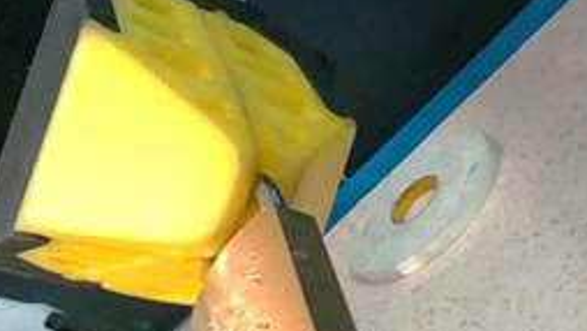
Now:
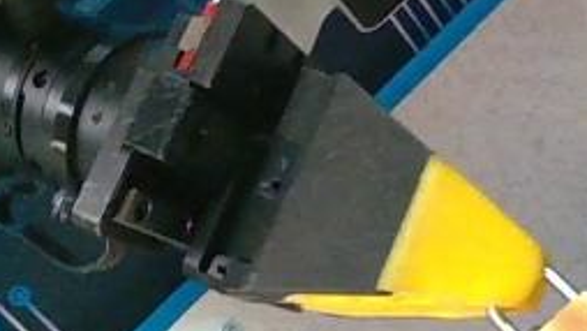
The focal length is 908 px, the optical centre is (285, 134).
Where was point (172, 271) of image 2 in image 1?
[427, 78]
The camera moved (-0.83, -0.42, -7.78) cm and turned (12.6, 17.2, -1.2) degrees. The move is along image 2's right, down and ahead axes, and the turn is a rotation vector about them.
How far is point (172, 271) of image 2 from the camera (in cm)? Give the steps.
In image 1: (427, 78)
Lens distortion: small
Corrected for the turn = (427, 78) rotated by (-12.6, -17.2, 1.2) degrees = (150, 281)
Disparity in x = 150 − 172 = -22 px
Pixels from centre = 150 − 285 = -135 px
Depth = (focal length × move right − pixels from centre × move ahead) ÷ disparity = (908 × (-0.83) − (-135) × (-7.78)) ÷ (-22) = (-753.64 − 1050.3) ÷ (-22) = -1803.94 ÷ (-22) = 82.0 cm
